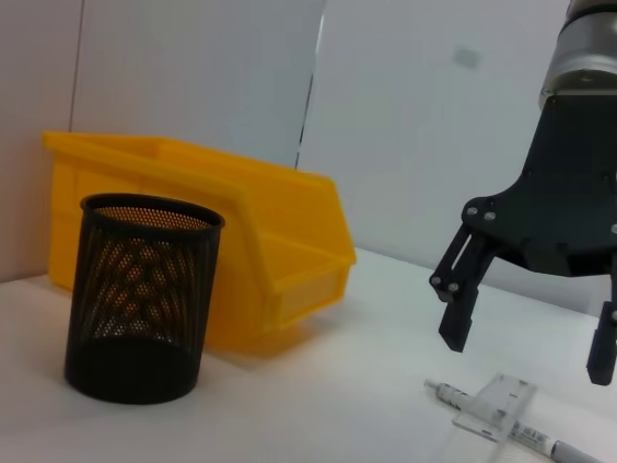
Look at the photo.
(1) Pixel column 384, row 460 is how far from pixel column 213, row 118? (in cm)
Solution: 45.4 centimetres or so.
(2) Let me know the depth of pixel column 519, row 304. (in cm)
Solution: The camera is 75.1 centimetres from pixel column 519, row 304.
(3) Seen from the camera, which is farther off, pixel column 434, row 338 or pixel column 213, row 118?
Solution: That's pixel column 213, row 118.
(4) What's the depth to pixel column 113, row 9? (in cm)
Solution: That's 55.8 centimetres.
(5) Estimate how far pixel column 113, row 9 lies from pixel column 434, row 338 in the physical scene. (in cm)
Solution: About 39.0 centimetres, straight-line.
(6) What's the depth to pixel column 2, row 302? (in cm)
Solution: Estimated at 48.8 centimetres.
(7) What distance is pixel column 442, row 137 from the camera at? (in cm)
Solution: Its depth is about 82.9 centimetres.
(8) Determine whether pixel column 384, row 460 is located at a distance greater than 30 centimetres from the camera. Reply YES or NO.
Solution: YES
